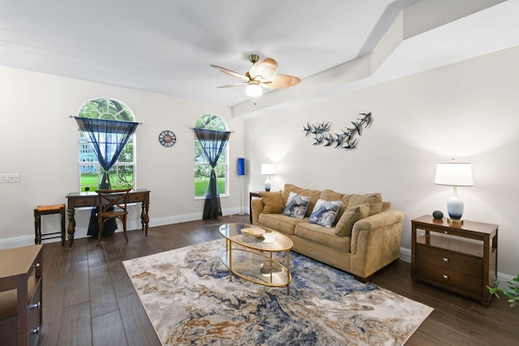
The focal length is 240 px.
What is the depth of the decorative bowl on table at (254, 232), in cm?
291.0
